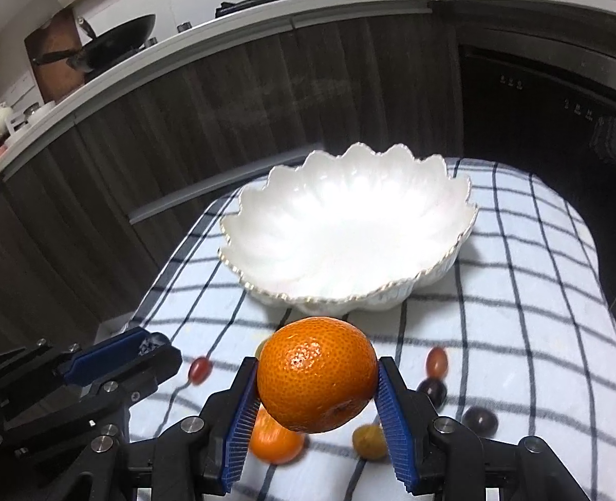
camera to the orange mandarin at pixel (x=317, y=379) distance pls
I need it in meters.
0.094m.
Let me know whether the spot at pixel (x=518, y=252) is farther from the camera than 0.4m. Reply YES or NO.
NO.
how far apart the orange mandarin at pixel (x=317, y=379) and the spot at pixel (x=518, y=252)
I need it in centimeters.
31.7cm.
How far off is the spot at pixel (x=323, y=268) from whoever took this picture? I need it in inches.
14.1in.
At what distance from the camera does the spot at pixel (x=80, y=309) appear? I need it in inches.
36.7in.
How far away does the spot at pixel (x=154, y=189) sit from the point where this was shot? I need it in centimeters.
78.9cm.
